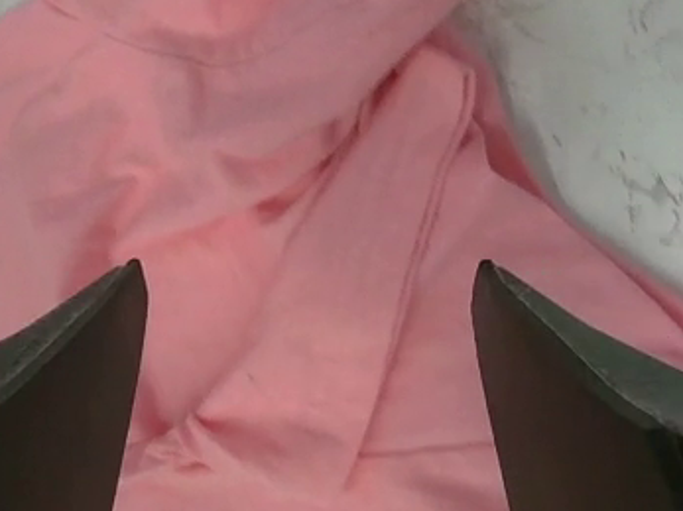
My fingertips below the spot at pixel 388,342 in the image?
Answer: no
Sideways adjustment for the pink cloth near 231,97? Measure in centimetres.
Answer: 3.0 centimetres to the left
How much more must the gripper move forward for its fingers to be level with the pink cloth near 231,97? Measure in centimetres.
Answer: 13.8 centimetres
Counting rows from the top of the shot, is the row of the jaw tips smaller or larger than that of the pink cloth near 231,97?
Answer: larger
